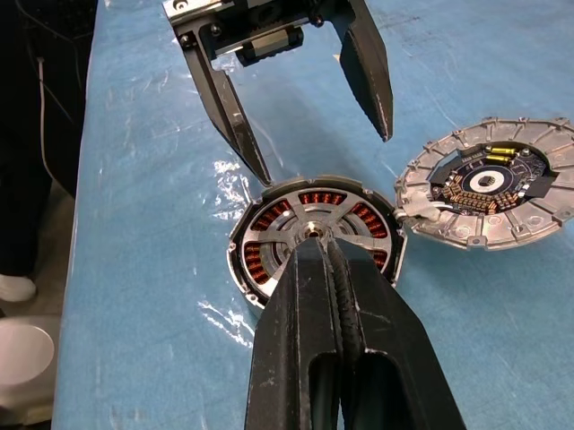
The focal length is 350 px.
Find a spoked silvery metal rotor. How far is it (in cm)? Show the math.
Position in the image: (296, 210)
Edge pixels: (228, 255), (396, 220)
Apparent size = sqrt((396 - 228)**2 + (255 - 220)**2) = 172 px
Real size ~ 9.0 cm
Depth = focal length * real size / apparent size = 350 * 9.0 / 172 = 18.3 cm
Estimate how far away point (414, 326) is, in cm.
6.5
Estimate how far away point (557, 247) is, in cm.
19.3
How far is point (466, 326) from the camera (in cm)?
17.4
